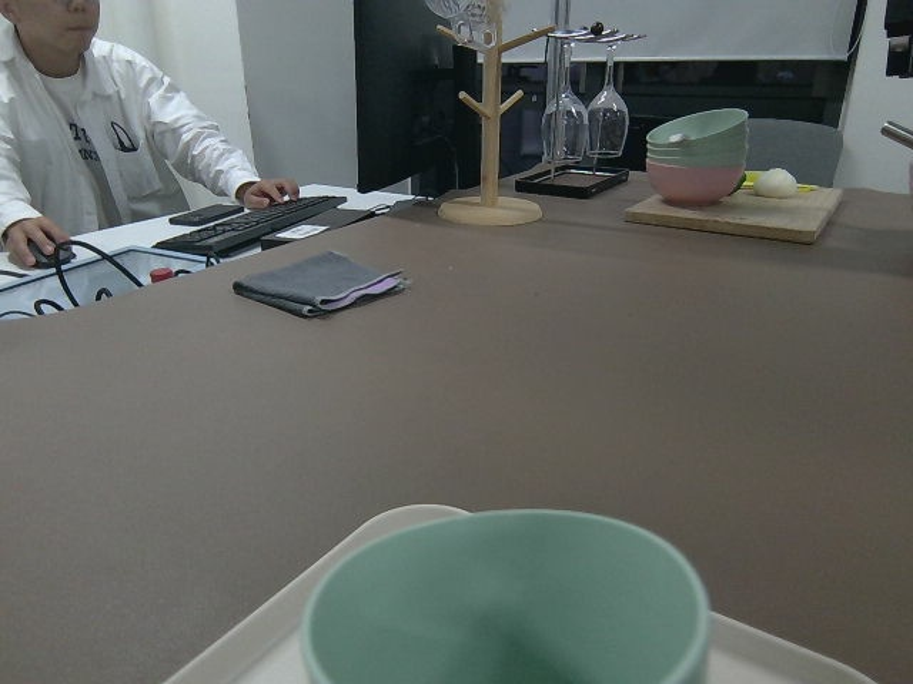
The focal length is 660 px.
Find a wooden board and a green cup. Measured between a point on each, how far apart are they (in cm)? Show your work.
Wooden board: pixel (793, 220), depth ≈ 84.8 cm
Green cup: pixel (500, 597), depth ≈ 18.2 cm
Offset across the image ≈ 47.8 cm
Depth offset = 84.8 − 18.2 = 66.6 cm
Distance = √(offset across the image² + depth offset²) = √(47.8² + 66.6²) = 82.0 cm
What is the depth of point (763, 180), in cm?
98.3
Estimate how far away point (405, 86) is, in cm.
100.0
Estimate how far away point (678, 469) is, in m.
0.36
